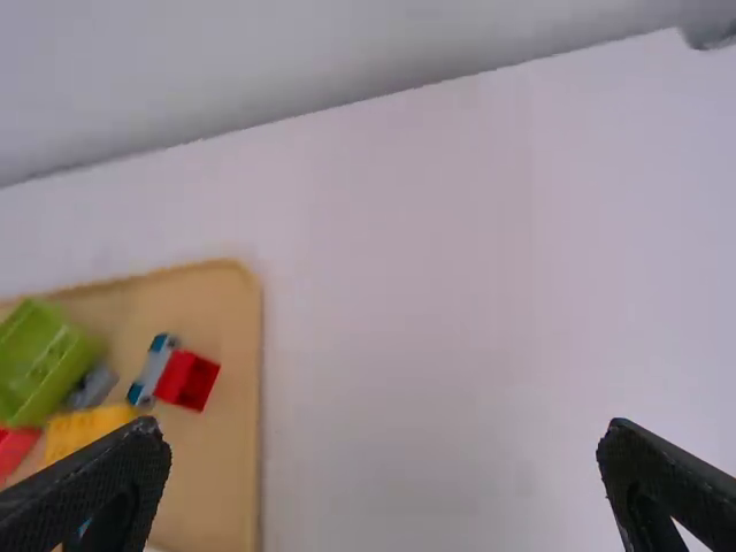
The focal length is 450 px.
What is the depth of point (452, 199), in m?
0.31
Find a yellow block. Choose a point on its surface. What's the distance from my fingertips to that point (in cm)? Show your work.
Where the fingertips would meet: at (380, 443), depth ≈ 9.5 cm
Yellow block: at (73, 430), depth ≈ 27.8 cm
Ahead = object depth - fingertip depth = 27.8 - 9.5 = 18.3 cm
Right of the fingertips ≈ -19.1 cm
Down from the fingertips ≈ 6.0 cm
Distance = sqrt(ahead^2 + right^2 + down^2) = sqrt(18.3^2 + (-19.1)^2 + 6.0^2) = 27.1 cm
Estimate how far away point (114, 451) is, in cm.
7.7
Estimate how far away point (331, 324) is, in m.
0.29
